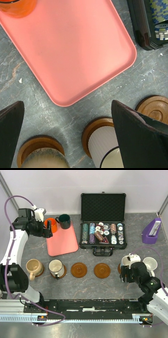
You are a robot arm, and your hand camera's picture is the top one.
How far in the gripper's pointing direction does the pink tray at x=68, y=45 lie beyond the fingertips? 19.3 cm
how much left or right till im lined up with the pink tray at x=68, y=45 right by 0.3 cm
